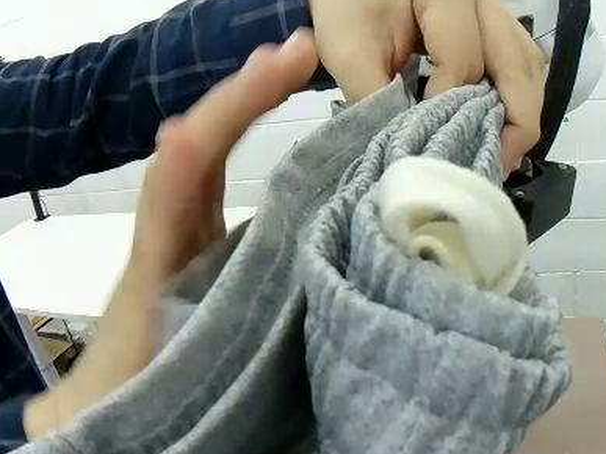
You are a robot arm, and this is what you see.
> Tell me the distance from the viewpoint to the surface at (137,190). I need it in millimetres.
2077 mm.
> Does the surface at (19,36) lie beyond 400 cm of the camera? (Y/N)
N.
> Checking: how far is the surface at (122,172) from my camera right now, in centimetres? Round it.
207 cm.
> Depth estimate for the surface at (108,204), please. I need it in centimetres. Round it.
215 cm.
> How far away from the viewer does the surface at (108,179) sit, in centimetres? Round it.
210 cm.
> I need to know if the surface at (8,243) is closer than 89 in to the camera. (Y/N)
Y.
